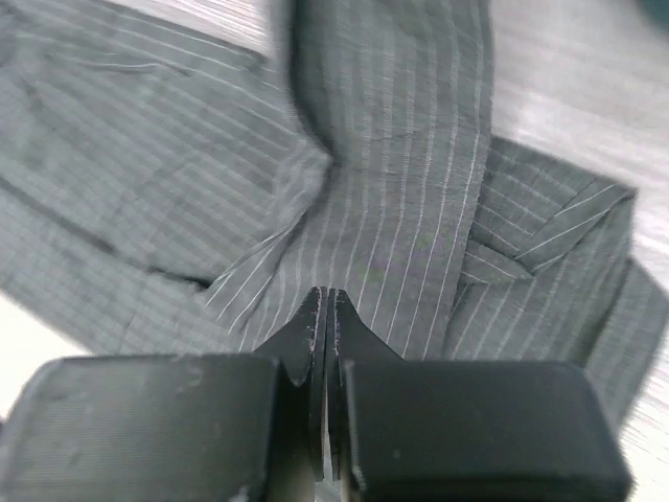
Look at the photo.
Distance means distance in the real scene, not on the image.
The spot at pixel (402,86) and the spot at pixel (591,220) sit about 14.1 cm from each other.
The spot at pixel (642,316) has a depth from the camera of 22.6 cm.
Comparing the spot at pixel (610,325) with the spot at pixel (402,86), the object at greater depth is the spot at pixel (402,86).
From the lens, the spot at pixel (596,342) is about 23.1 cm away.
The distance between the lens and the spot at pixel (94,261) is 33.3 cm.
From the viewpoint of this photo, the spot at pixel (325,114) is 28.4 cm away.
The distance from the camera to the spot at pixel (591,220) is 23.9 cm.
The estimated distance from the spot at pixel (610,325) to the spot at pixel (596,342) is 1.2 cm.
